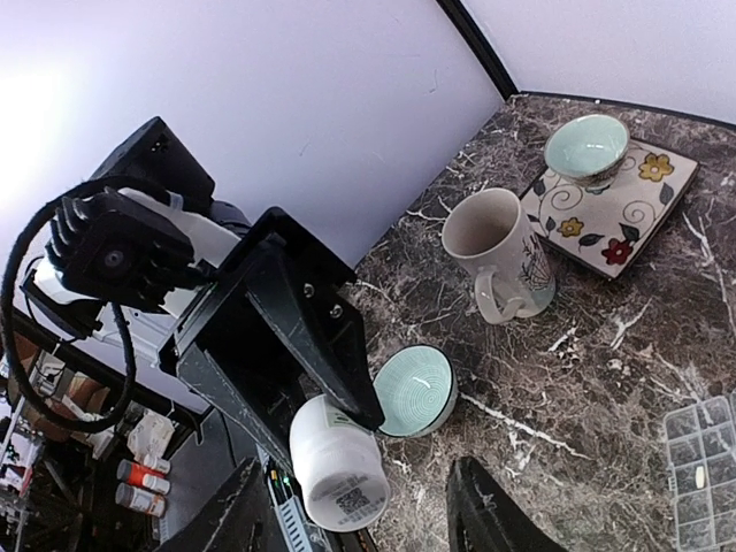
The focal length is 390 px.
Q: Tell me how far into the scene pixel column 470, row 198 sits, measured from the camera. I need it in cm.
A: about 41.2 centimeters
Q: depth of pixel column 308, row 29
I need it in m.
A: about 0.588 meters
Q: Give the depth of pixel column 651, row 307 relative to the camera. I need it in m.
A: about 0.332 meters
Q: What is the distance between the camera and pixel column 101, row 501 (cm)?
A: about 254.1 centimeters
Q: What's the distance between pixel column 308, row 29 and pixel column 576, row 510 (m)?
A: about 0.766 meters
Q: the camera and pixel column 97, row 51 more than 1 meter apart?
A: nope
